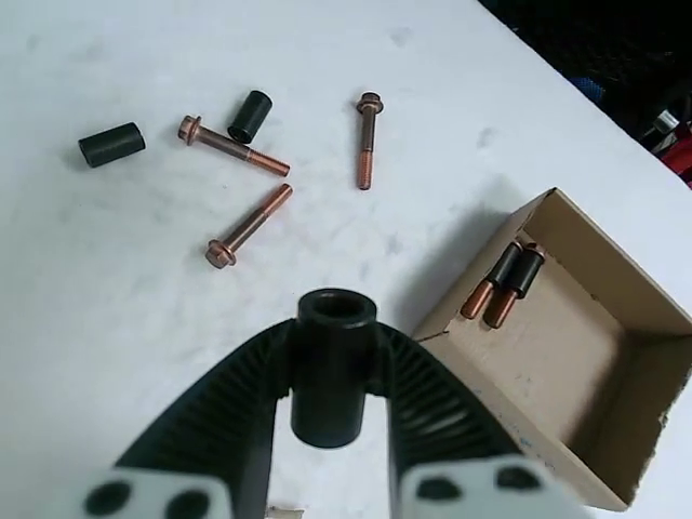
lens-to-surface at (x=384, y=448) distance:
300 millimetres.
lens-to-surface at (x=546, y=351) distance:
353 millimetres.
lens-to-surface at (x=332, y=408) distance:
127 millimetres.
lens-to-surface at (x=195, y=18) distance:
350 millimetres.
